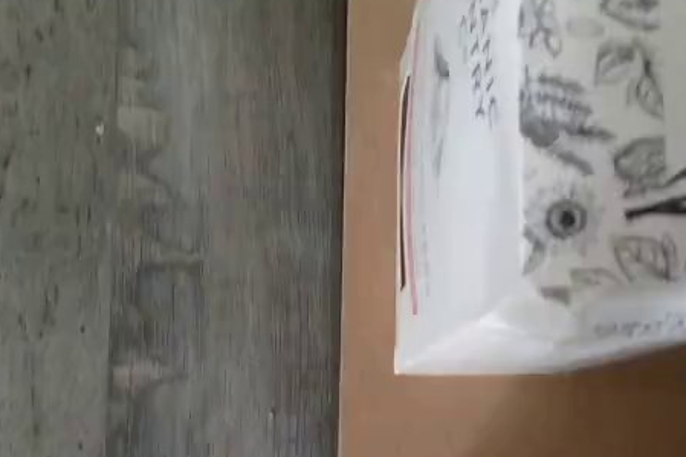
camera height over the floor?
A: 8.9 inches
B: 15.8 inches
B
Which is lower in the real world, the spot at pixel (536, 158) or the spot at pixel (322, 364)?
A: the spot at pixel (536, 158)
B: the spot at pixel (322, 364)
B
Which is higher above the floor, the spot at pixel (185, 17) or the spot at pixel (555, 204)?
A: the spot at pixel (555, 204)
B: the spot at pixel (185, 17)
A
